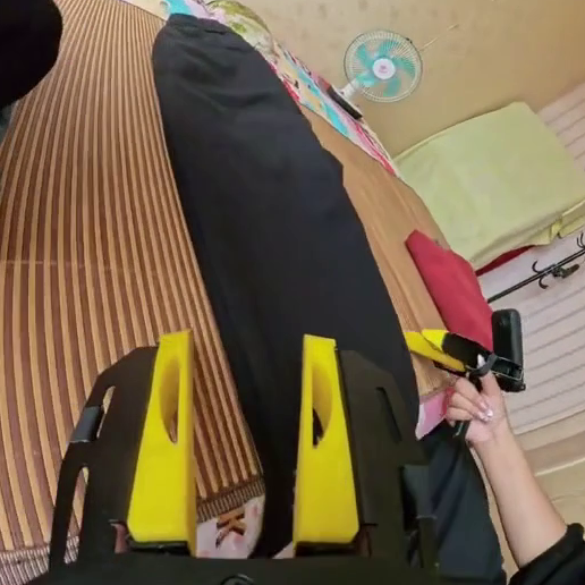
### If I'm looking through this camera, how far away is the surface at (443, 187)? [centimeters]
In this image, the depth of the surface at (443, 187) is roughly 217.8 centimeters.

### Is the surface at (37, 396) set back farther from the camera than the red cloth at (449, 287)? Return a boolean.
False

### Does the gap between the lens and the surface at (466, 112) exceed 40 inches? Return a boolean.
True

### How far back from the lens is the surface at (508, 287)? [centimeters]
Looking through the camera, the surface at (508, 287) is about 224.1 centimeters away.

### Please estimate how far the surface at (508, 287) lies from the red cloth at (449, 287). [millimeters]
The distance from the surface at (508, 287) to the red cloth at (449, 287) is 1964 millimeters.

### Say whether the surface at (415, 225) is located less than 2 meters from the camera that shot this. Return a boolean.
True

